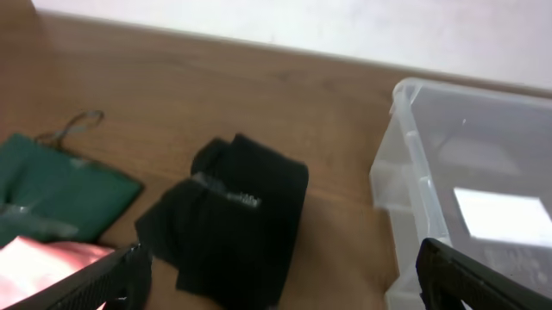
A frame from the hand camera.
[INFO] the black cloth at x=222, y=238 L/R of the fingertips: left
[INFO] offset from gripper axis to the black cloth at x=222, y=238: 51 mm left / 111 mm down
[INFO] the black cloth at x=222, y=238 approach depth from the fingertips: 129 mm
